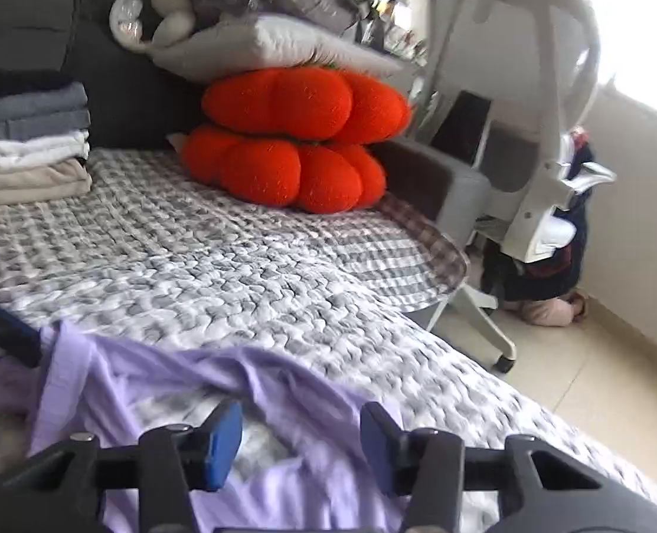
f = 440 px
From the lens, the spot at pixel (546, 331) is about 1.56 m away.
From where the picture was taken, the spot at pixel (542, 388) is about 1.19 m away.
Of the spot at pixel (542, 308) and the spot at pixel (166, 22), the more distant from the viewpoint is the spot at pixel (542, 308).
The spot at pixel (184, 159) and the spot at pixel (25, 198) differ in depth, and the closer of them is the spot at pixel (25, 198).
The estimated depth of the spot at pixel (591, 415) from the camera is 1.13 m.
Between the spot at pixel (542, 388) and the spot at pixel (542, 308), the distance is 0.46 m.
